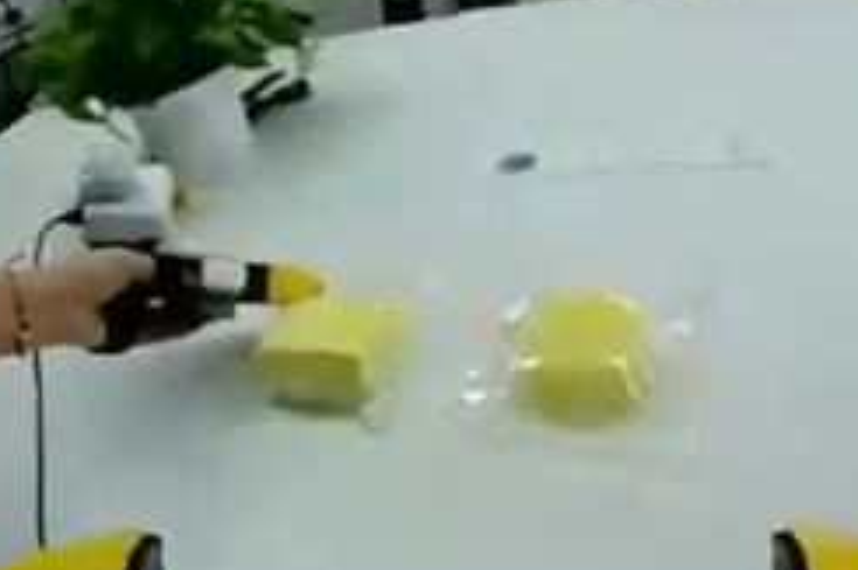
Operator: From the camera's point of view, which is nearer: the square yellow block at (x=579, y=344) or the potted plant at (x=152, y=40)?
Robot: The square yellow block.
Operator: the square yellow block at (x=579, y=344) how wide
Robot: 80 millimetres.
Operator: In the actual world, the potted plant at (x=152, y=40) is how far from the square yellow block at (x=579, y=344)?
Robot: 611 millimetres.
